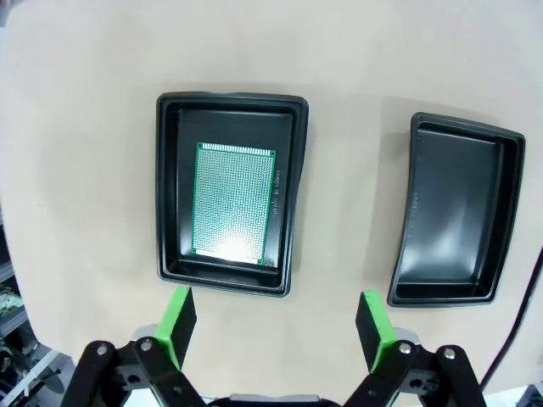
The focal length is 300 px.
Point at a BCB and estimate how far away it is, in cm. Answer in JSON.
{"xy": [235, 203], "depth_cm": 30.5}
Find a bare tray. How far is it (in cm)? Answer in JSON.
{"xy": [454, 222], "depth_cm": 28.5}
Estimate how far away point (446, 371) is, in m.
0.08
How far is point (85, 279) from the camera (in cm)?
35.7
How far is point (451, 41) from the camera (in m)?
0.24
